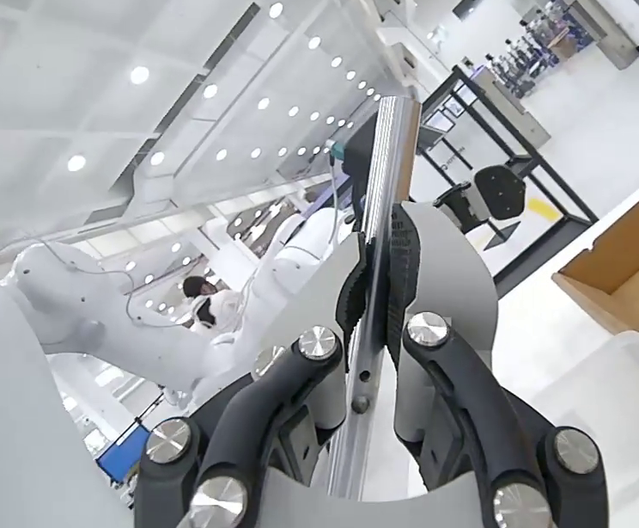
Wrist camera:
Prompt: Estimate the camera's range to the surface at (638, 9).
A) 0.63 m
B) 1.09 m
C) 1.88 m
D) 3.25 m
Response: D) 3.25 m

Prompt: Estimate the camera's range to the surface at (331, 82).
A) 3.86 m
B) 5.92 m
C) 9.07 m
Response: B) 5.92 m

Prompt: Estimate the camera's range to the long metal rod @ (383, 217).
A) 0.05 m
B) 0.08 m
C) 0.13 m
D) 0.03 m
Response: C) 0.13 m

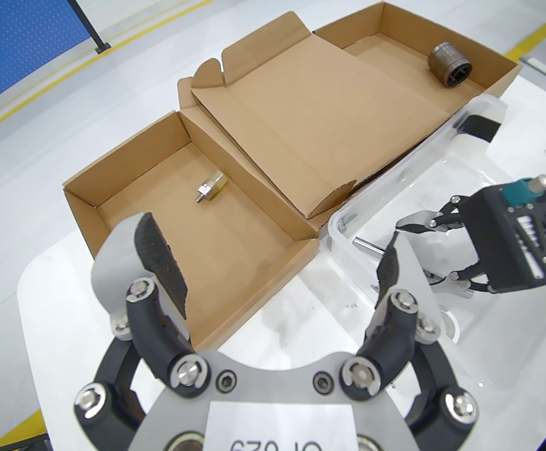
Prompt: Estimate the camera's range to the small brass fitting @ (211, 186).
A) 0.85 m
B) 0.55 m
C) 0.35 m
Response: C) 0.35 m

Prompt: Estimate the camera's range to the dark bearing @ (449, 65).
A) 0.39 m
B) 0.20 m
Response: A) 0.39 m

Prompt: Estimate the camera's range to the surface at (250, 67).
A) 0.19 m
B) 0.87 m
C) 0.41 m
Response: C) 0.41 m

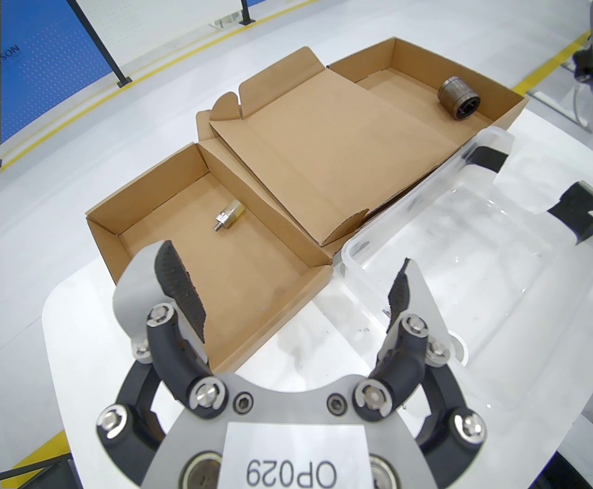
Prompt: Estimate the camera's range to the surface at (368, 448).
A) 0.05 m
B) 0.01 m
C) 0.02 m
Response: A) 0.05 m

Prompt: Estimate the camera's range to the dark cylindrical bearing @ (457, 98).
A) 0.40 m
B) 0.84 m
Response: A) 0.40 m

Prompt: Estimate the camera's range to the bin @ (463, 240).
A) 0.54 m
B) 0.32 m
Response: B) 0.32 m

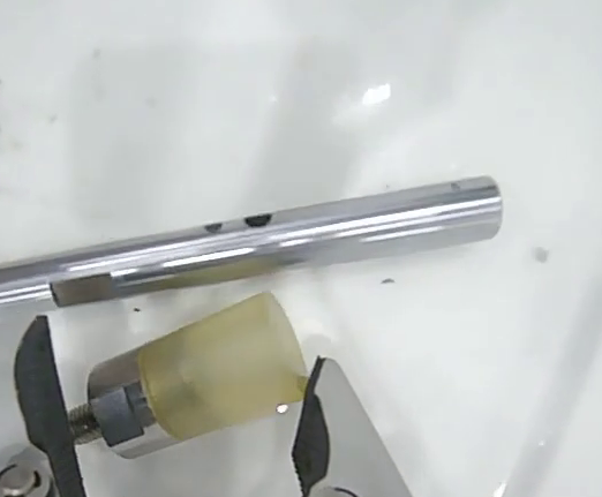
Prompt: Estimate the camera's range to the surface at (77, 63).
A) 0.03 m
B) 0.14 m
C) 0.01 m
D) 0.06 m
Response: B) 0.14 m

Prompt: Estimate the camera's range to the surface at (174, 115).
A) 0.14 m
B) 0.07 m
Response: A) 0.14 m

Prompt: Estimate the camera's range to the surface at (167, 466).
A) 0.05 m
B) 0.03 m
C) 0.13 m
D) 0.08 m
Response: C) 0.13 m

